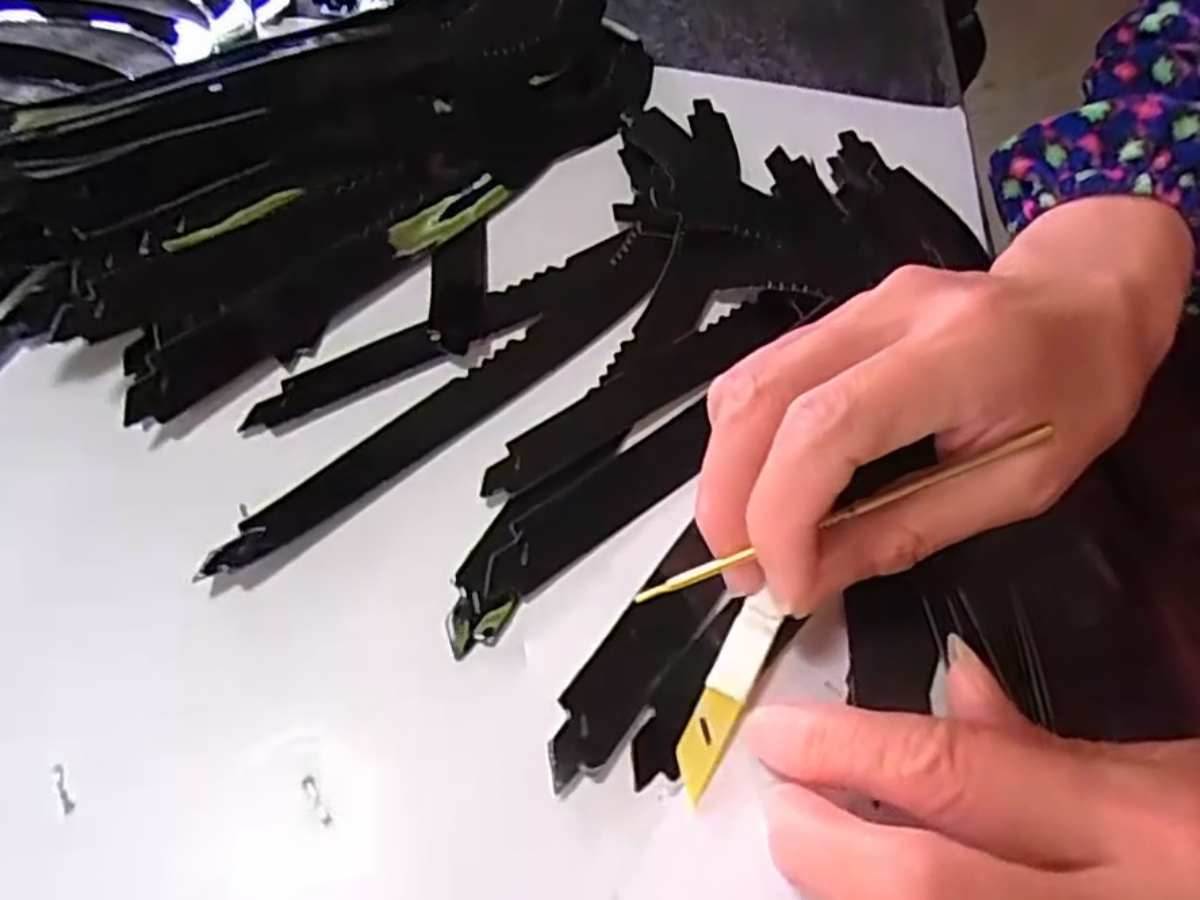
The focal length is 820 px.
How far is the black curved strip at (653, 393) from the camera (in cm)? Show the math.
Endpoints: (480, 494), (798, 292)
Real size ≈ 11.5 cm
Size in the image = √((798 - 480)² + (494 - 292)²) = 377 px
Depth = focal length × real size / size in the image = 820 × 11.5 / 377 = 25.0 cm
